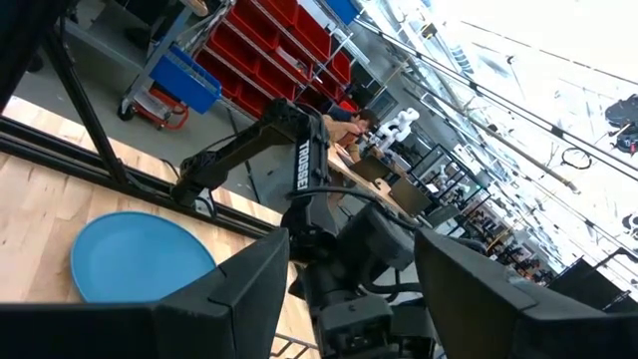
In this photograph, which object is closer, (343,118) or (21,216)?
(21,216)

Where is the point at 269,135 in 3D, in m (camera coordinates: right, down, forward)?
(-0.089, -0.079, 0.562)

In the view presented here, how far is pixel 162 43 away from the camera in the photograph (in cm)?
210.3

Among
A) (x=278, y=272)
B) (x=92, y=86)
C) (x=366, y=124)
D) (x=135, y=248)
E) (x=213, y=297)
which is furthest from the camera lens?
(x=366, y=124)

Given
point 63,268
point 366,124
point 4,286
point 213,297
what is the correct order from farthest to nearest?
point 366,124 → point 63,268 → point 4,286 → point 213,297

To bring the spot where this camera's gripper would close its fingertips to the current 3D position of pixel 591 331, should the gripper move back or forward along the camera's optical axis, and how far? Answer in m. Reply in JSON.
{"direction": "back", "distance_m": 0.065}

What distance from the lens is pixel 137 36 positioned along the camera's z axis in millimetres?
2501

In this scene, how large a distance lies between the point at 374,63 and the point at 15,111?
533.5 cm

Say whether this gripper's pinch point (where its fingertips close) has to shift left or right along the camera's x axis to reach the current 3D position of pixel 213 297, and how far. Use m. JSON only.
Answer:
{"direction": "left", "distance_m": 0.030}

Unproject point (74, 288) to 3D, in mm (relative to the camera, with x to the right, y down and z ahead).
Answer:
(-357, 157, 463)

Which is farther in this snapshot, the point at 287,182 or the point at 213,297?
the point at 287,182

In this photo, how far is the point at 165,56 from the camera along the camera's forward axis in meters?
2.260

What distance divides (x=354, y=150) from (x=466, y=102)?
299.7cm

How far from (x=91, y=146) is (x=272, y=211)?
55.4 cm

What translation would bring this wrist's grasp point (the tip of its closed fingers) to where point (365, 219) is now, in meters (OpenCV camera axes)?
(0.037, 0.024, 0.237)

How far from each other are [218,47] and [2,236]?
3.210m

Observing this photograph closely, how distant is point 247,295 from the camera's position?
0.064 metres

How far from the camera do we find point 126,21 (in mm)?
2670

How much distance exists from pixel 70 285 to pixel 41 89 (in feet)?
6.828

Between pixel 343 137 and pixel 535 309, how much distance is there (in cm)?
313.4

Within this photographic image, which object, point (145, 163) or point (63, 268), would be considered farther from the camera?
point (145, 163)

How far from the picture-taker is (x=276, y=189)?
10.416 ft

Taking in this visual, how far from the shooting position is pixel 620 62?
3127 mm

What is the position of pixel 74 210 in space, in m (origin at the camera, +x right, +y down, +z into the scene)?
(-0.429, 0.053, 0.557)

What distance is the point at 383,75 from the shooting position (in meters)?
5.441

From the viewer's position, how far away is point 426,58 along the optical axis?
510.6 cm

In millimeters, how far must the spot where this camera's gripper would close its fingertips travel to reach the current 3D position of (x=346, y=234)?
254
